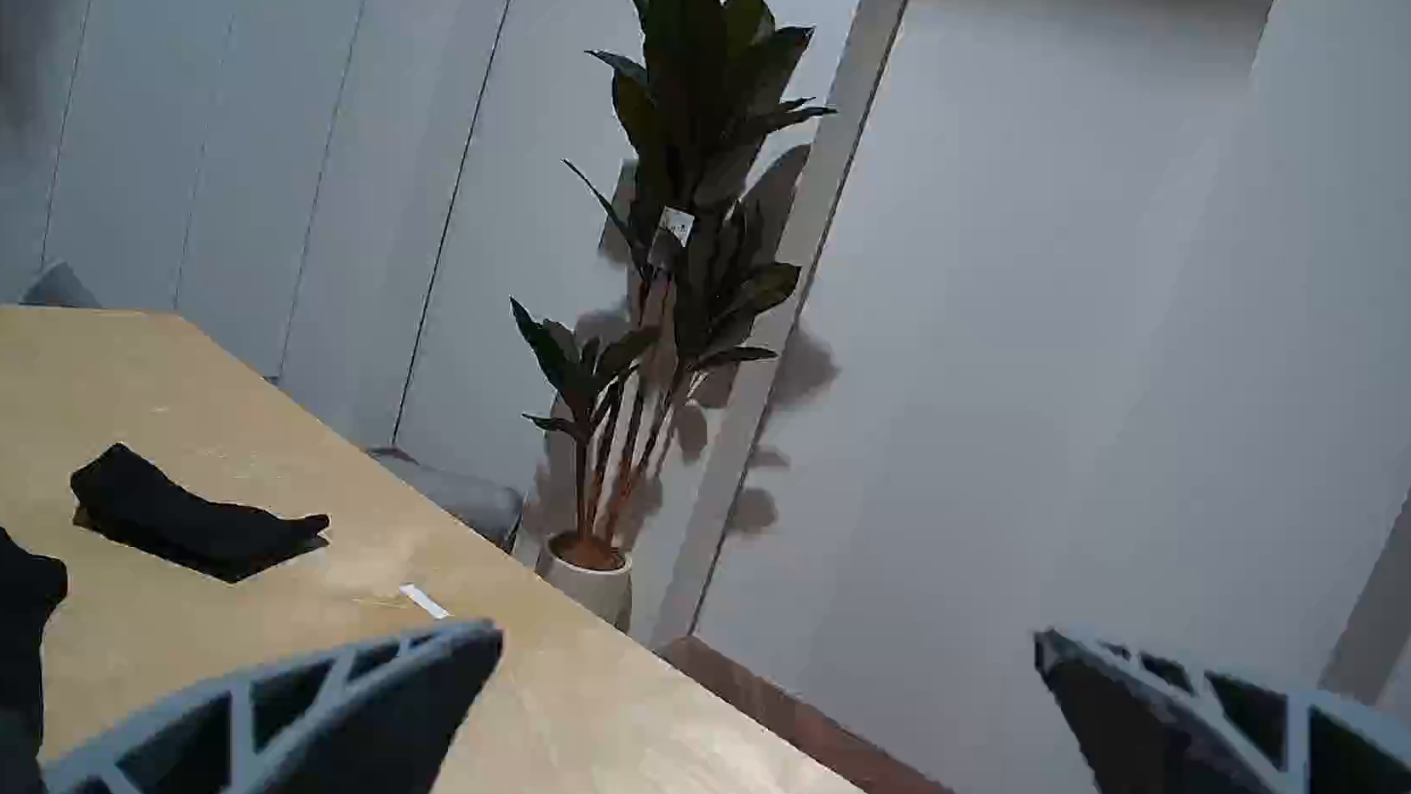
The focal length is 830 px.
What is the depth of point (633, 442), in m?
1.93
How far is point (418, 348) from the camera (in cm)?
268.7
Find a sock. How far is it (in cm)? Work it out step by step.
Pixel: (127, 500)
Endpoints: (71, 477), (295, 554)
Size in the image = √((295 - 71)² + (554 - 477)²) = 237 px
True size ≈ 15.1 cm
Depth = focal length × true size / size in the image = 830 × 15.1 / 237 = 52.9 cm
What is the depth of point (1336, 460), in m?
1.33
